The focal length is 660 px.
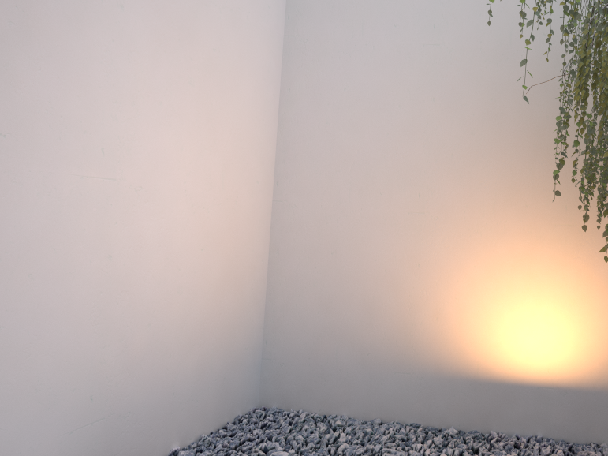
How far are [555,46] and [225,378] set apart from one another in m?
2.36

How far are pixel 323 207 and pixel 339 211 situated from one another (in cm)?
9

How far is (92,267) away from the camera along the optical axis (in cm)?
264

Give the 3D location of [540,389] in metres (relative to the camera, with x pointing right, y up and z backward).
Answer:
(1.22, -0.85, -3.30)

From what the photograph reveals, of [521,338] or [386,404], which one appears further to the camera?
[386,404]

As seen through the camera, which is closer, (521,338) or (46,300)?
(46,300)

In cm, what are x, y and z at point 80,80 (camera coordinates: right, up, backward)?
(-70, 47, -255)

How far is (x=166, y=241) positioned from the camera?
9.94 ft

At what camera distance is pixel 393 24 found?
364 centimetres

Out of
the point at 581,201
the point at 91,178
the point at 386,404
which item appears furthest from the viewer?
the point at 386,404

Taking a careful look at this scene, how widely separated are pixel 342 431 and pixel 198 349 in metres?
0.82

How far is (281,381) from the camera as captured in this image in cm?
385

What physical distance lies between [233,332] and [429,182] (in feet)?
4.11

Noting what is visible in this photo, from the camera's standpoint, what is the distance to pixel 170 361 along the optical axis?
311cm

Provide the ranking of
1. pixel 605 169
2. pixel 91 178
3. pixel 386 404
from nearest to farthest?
pixel 605 169 < pixel 91 178 < pixel 386 404

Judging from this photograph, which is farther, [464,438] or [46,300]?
[464,438]

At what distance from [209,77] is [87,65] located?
739 mm

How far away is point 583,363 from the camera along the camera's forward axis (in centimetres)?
321

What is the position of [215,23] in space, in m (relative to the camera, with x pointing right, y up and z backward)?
(-0.37, 0.88, -3.26)

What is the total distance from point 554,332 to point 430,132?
49.8 inches

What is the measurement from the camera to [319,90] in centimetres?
379

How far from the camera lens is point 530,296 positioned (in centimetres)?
333

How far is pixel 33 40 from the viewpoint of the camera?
7.78 ft
